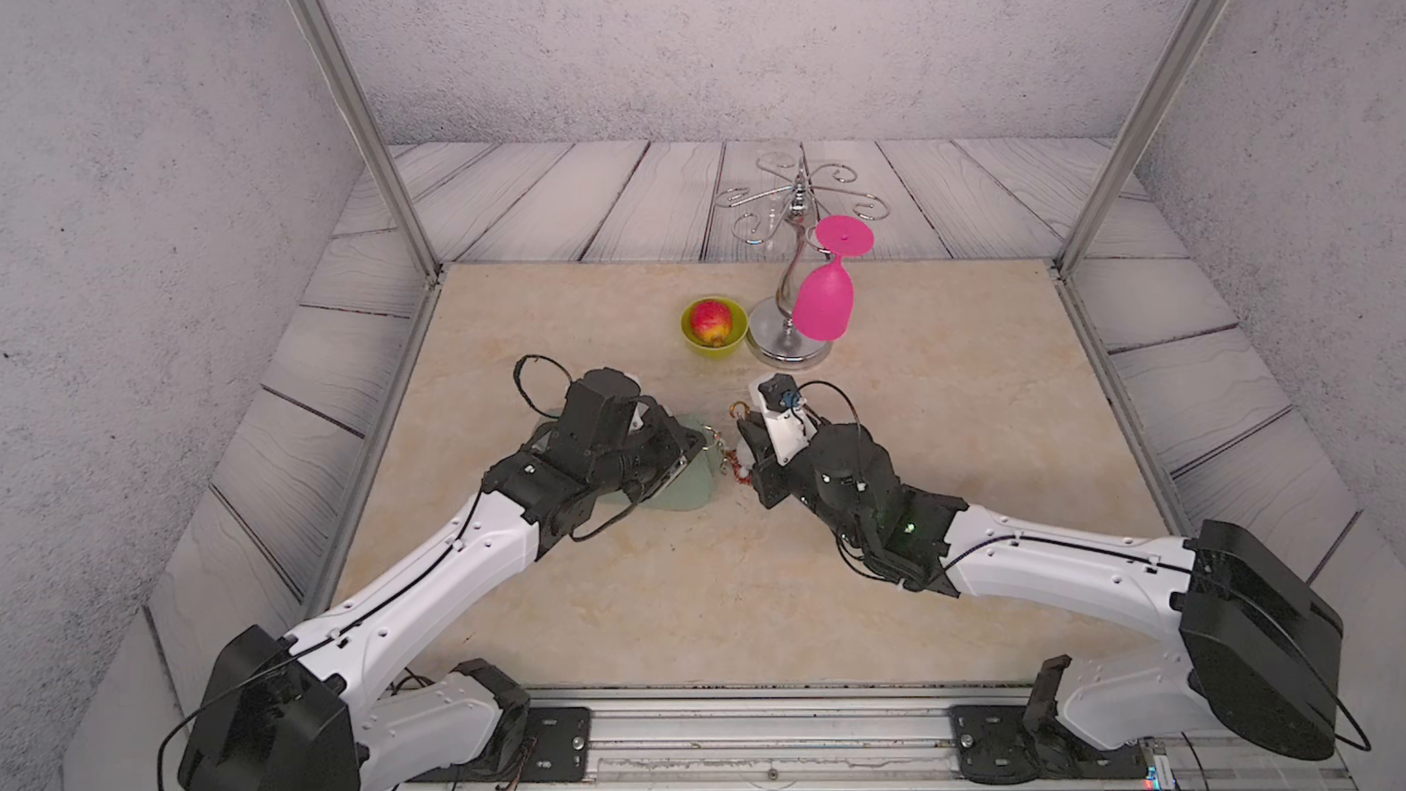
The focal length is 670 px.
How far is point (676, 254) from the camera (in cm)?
126.4
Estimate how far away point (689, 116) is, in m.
1.044
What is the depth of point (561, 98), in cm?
102.4
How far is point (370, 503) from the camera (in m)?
0.945
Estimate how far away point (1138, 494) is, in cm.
94.7
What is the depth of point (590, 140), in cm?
107.6
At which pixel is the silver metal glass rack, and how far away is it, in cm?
(797, 188), 90.6 cm
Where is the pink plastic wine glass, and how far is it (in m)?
(825, 296), 0.911 m
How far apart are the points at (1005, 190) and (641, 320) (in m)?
0.662
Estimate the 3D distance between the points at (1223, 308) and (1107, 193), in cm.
30.1
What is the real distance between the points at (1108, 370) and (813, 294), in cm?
58.4
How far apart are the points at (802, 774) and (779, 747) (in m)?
0.036
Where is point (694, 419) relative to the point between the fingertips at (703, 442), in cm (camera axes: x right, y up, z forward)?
-1.1, 2.7, 0.5
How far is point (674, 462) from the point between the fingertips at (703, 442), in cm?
10.7
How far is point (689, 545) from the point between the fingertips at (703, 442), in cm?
18.2
